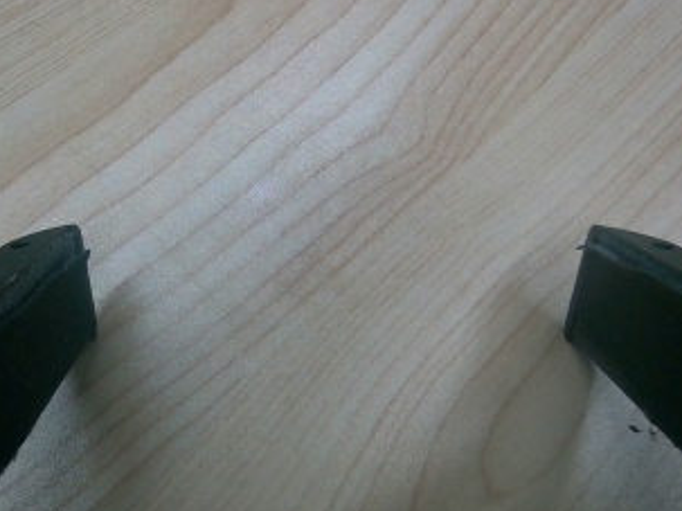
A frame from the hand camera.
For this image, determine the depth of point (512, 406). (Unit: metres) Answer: 0.094 m.
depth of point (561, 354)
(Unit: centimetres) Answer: 9.9 cm.
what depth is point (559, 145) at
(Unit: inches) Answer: 4.6 in.
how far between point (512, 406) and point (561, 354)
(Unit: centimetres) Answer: 1.5 cm.
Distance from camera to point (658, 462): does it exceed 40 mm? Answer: Yes.
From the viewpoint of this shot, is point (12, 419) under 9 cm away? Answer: Yes.
